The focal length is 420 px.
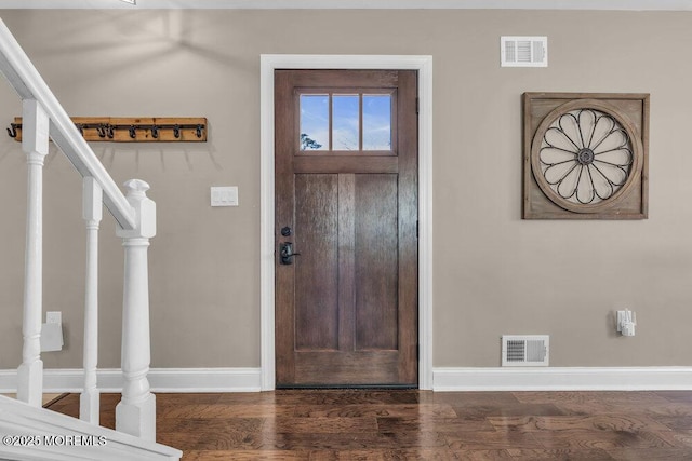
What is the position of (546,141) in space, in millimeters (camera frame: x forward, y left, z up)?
(2543, -1226, 542)

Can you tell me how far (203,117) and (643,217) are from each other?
2765 mm

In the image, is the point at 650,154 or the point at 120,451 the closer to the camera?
the point at 120,451

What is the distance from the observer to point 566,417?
2.18 metres

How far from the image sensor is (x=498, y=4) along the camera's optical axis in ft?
8.29

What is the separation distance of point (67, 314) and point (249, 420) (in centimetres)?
133

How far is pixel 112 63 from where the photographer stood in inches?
99.4

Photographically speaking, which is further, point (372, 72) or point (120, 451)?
point (372, 72)

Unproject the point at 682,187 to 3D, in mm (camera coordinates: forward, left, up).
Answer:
(2568, -2080, 267)

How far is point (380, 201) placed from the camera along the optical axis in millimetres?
2578

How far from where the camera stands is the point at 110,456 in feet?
4.05

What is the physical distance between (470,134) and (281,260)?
1403 mm

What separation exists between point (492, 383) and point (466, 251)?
825 millimetres

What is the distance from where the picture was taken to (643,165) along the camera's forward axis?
8.34 feet

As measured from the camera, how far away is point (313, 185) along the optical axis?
2.56 meters

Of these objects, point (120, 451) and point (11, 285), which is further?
point (11, 285)

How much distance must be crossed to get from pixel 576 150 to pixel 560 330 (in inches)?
43.8

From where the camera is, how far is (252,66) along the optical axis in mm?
2541

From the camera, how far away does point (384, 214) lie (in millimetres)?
2580

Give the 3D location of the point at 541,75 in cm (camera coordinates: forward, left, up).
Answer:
(255, -120, 96)

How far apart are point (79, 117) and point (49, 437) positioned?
2.09m
